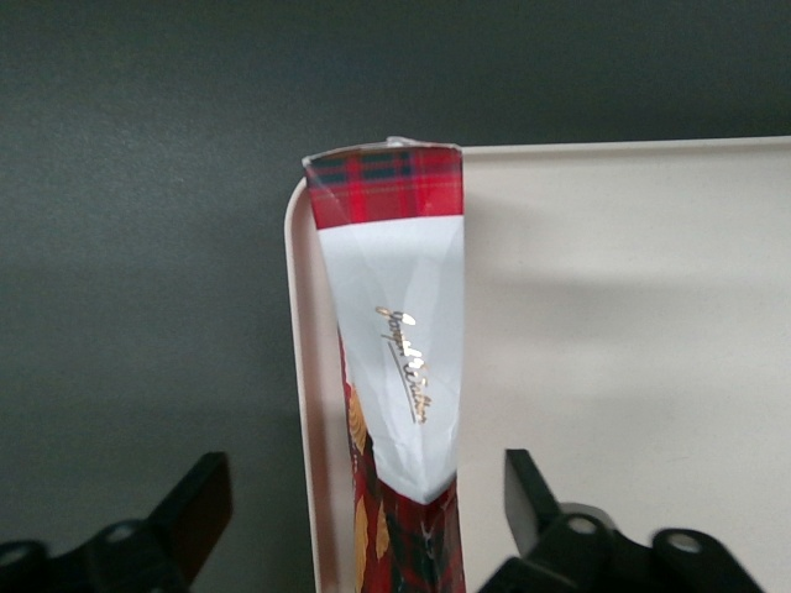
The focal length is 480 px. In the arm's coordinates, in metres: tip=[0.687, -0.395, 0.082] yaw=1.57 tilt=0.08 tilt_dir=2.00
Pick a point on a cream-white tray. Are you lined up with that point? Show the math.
Cream-white tray: at (618, 309)
Where the gripper would land: (363, 456)
Offset right in the image ≈ 0.128 m
Offset up in the image ≈ 0.038 m
Image right, in the arm's axes = (cos(yaw), sin(yaw)) = (cos(1.57), sin(1.57)) = (0.001, 1.000)
Image up, in the arm's axes = (-sin(yaw), cos(yaw)) = (-1.000, 0.001)
Move = offset right × image right + offset up × image up = 0.128 × (0.001, 1.000) + 0.038 × (-1.000, 0.001) = (-0.038, 0.128) m
Goal = tip + move = (0.687, -0.395) + (-0.038, 0.128) = (0.649, -0.267) m
Distance to move = √((-0.038)² + 0.128²) = 0.134 m
Lined up (within 0.02 m)? 0.134 ≥ 0.02, so no
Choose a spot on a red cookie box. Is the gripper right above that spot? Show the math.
Red cookie box: at (396, 332)
Where the gripper would land: (363, 456)
Offset right in the image ≈ 0.009 m
Offset up in the image ≈ 0.051 m
Image right, in the arm's axes = (cos(yaw), sin(yaw)) = (cos(1.57), sin(1.57)) = (0.001, 1.000)
Image up, in the arm's axes = (-sin(yaw), cos(yaw)) = (-1.000, 0.001)
Move = offset right × image right + offset up × image up = 0.009 × (0.001, 1.000) + 0.051 × (-1.000, 0.001) = (-0.051, 0.009) m
Goal = tip + move = (0.687, -0.395) + (-0.051, 0.009) = (0.636, -0.386) m
Distance to move = √((-0.051)² + 0.009²) = 0.052 m
Lined up (within 0.02 m)? 0.052 ≥ 0.02, so no
